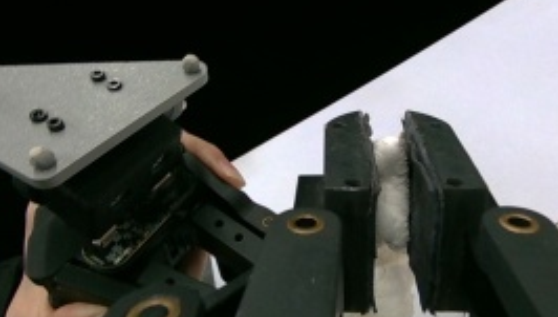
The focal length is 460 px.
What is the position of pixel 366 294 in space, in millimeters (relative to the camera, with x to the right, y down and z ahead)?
(16, 24, 82)

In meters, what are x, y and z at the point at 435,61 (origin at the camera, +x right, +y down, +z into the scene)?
(0.173, -0.107, 0.480)

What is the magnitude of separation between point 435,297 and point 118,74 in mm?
122

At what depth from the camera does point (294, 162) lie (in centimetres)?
45.9

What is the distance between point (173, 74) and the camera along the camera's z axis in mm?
155

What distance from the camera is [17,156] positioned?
14.1cm

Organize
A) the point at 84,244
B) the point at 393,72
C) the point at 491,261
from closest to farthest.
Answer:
the point at 491,261 → the point at 84,244 → the point at 393,72

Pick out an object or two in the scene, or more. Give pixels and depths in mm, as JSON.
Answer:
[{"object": "white marshmallow", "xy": [389, 192], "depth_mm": 101}]

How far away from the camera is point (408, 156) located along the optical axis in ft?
0.34

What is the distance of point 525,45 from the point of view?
1.340ft

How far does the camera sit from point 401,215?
0.10 metres

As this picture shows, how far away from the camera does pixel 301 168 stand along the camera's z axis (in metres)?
0.44

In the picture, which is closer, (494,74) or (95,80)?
(95,80)

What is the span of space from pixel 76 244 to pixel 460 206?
0.15m

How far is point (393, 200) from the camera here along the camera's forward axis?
0.326 ft

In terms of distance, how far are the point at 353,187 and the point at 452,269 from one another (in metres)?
0.02

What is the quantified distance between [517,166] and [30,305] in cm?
28.0

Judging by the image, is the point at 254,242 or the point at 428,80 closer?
the point at 254,242
